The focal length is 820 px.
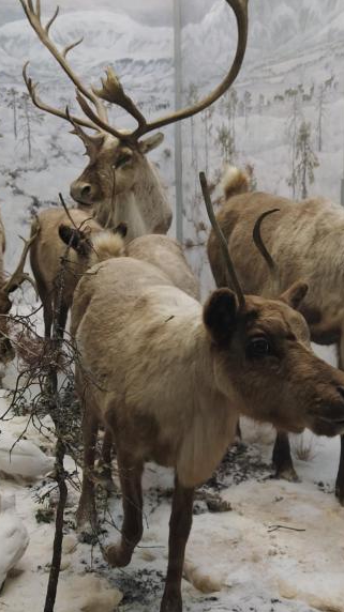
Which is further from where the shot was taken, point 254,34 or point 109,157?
point 254,34

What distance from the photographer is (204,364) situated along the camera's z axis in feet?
9.08

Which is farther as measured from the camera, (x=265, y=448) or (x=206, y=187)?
(x=265, y=448)

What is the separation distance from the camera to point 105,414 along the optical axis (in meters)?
3.16

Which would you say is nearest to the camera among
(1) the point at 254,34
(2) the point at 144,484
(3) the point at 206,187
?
(3) the point at 206,187

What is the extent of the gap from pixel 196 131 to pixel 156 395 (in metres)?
5.70

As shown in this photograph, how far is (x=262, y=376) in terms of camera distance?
257 centimetres

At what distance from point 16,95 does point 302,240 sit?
4.73m

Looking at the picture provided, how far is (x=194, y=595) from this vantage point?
3.34 metres

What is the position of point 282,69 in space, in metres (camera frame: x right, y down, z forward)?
(0.86, -1.83, 6.49)

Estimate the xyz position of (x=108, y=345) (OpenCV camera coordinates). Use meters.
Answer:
(-0.25, 0.16, 3.31)

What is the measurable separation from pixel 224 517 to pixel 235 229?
206 cm

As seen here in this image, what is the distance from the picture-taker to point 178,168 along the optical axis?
874cm

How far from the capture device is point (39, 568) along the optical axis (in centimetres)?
351

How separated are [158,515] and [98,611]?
1.01 meters

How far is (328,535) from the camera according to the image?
392cm

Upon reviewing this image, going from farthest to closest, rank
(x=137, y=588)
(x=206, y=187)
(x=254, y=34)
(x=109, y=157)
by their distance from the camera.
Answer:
(x=254, y=34)
(x=109, y=157)
(x=137, y=588)
(x=206, y=187)

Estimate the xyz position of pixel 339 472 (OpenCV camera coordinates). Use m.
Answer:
(0.91, 0.91, 4.36)

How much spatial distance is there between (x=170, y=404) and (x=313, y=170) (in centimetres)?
368

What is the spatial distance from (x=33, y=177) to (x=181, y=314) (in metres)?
5.74

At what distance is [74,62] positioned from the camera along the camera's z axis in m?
8.65

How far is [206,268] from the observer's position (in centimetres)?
817

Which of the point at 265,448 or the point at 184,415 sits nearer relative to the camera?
the point at 184,415
